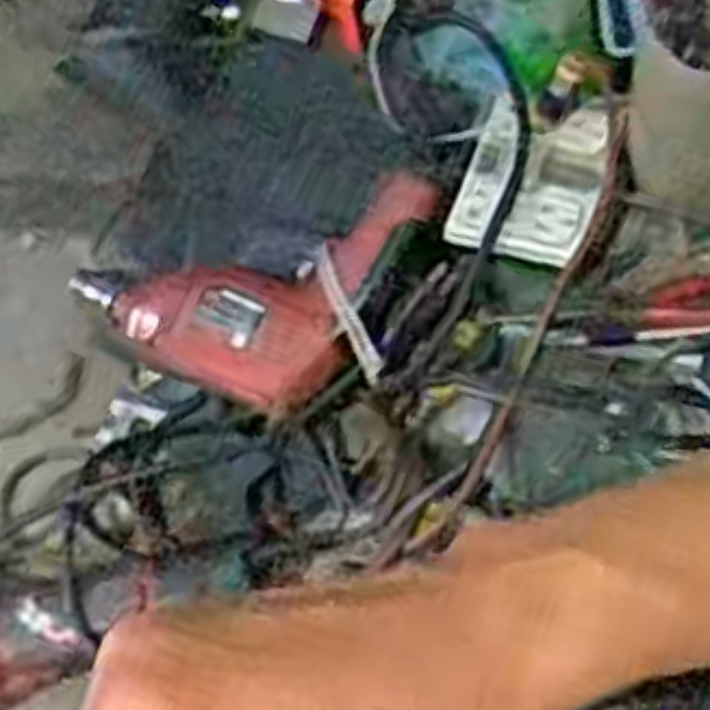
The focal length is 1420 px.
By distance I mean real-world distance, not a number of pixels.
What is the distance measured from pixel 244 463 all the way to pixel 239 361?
6.4cm

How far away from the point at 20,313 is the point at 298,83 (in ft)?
0.81

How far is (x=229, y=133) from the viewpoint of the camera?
0.98m

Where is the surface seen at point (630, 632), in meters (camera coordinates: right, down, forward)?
(0.063, 0.064, 0.320)

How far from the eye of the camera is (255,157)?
3.204 ft

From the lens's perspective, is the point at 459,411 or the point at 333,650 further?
the point at 459,411

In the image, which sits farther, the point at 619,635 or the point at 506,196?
the point at 506,196

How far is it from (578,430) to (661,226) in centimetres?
13.5

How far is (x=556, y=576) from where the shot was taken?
1.057 feet

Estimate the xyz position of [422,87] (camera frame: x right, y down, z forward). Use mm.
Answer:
(45, -175, 937)

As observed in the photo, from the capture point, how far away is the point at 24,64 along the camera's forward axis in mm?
1100

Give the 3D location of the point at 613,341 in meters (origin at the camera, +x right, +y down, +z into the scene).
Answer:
(0.137, -0.007, 0.747)

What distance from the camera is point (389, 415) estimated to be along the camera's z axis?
84.4 centimetres

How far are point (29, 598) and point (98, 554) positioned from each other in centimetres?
5.3

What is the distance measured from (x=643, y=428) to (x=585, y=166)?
160 mm

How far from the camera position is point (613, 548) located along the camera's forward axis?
33.0cm

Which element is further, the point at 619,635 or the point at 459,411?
the point at 459,411

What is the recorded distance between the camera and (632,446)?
73.7 cm

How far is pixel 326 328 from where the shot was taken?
0.84m

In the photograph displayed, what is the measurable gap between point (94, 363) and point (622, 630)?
2.274 feet

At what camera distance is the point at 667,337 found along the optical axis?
0.74 m
